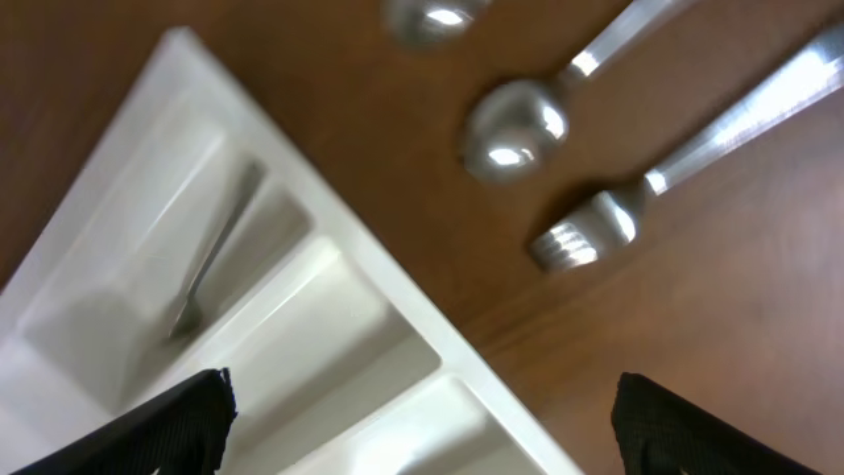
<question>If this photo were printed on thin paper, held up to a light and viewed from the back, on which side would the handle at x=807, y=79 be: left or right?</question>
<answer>left</answer>
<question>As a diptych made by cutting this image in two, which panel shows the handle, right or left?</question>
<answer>right</answer>
